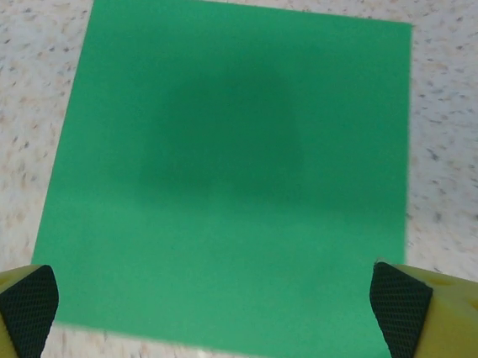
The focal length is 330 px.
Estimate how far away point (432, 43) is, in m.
0.188
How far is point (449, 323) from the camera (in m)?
0.065
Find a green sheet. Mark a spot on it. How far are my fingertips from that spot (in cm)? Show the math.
Where the fingertips would meet: at (214, 281), depth ≈ 9.3 cm
Green sheet: at (224, 208), depth ≈ 17.2 cm
Ahead = object depth − fingertip depth = 17.2 − 9.3 = 7.9 cm
Right of the fingertips ≈ 0.6 cm
Down from the fingertips ≈ -0.9 cm
Straight-line distance = √(ahead² + right² + down²) = √(7.9² + 0.6² + (-0.9)²) = 8.0 cm
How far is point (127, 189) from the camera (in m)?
0.175
